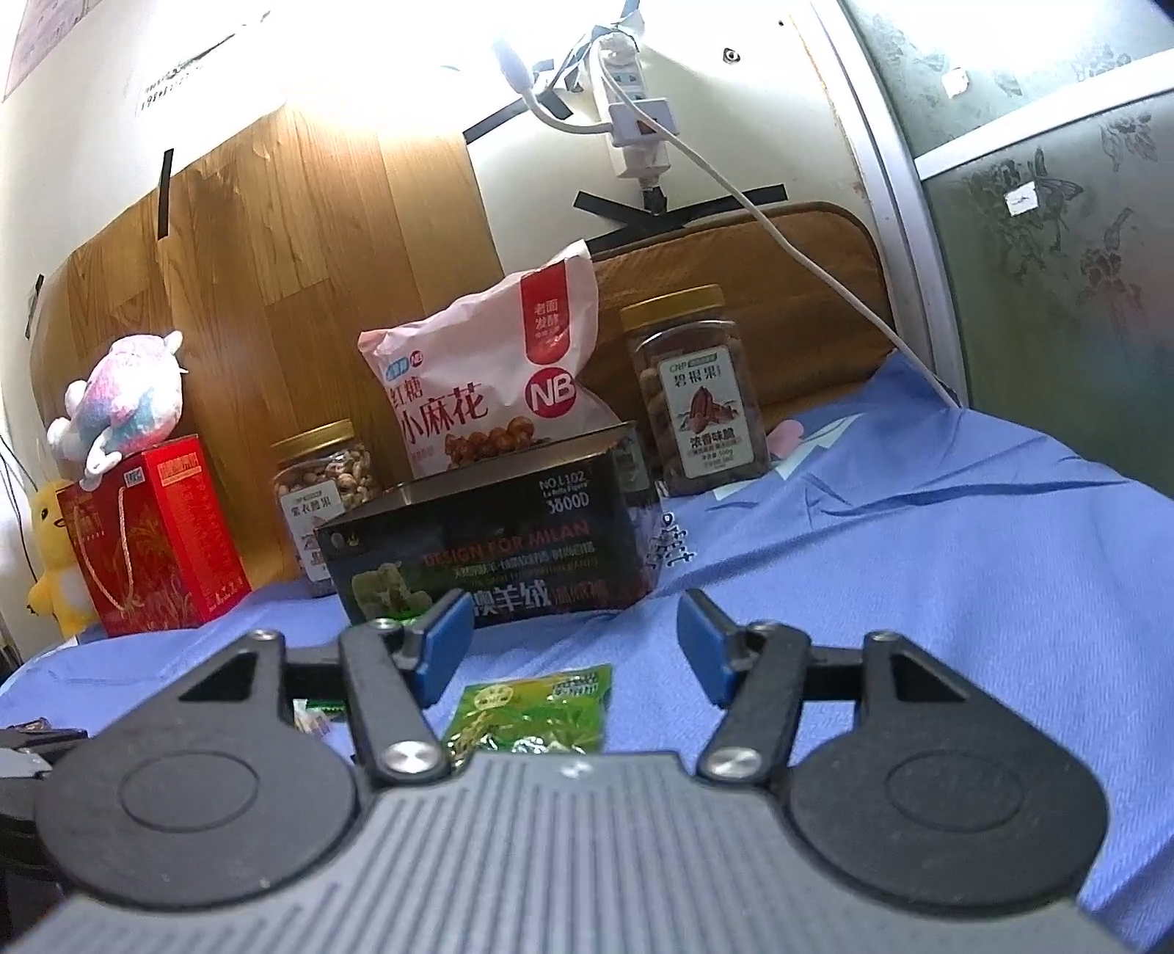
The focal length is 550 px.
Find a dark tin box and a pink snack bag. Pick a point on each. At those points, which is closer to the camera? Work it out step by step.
Dark tin box: pixel (548, 528), depth ≈ 28.6 cm
Pink snack bag: pixel (478, 379), depth ≈ 46.7 cm
Compare the depths: 28.6 < 46.7
Answer: dark tin box
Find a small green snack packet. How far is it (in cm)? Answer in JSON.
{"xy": [552, 713], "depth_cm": 20.1}
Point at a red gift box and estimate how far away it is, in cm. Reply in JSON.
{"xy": [152, 544], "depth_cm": 45.1}
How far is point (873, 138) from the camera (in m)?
0.434
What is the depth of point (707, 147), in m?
0.490
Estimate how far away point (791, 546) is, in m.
0.282
